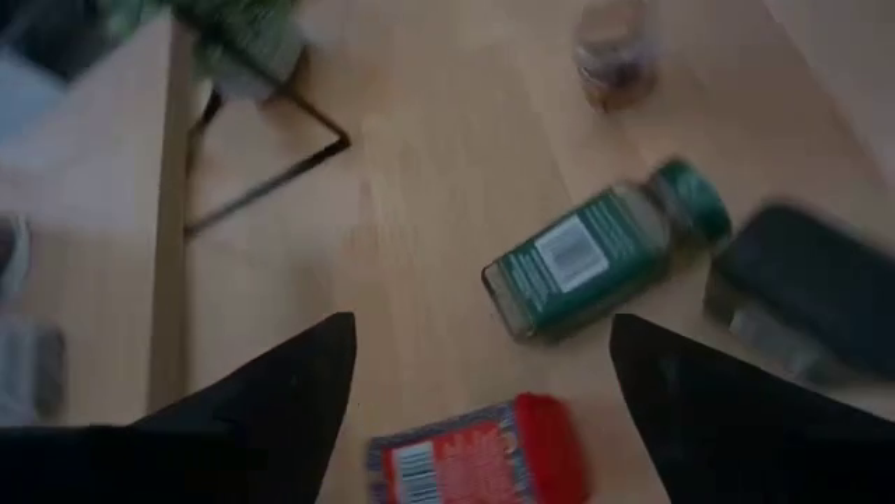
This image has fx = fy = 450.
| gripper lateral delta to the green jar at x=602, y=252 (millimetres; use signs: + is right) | 55 |
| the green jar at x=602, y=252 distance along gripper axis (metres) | 0.088 |
